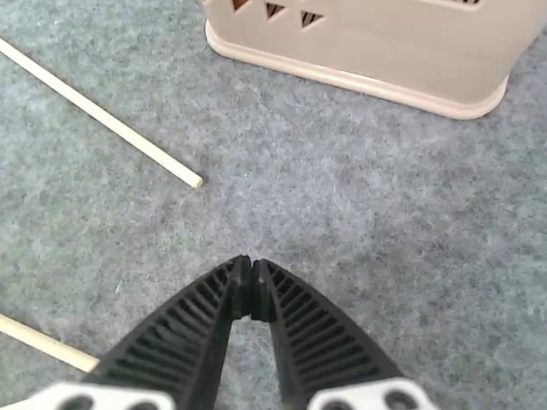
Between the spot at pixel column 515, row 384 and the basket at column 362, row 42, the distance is 14.0 centimeters.
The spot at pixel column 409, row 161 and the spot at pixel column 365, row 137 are 2.2 centimeters apart.
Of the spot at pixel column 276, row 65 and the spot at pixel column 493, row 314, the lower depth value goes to the spot at pixel column 493, row 314.
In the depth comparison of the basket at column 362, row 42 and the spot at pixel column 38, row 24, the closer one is the basket at column 362, row 42.
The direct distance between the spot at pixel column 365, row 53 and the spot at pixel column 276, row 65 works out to 4.5 centimeters.
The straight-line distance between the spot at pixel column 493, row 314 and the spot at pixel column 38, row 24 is 26.6 centimeters.
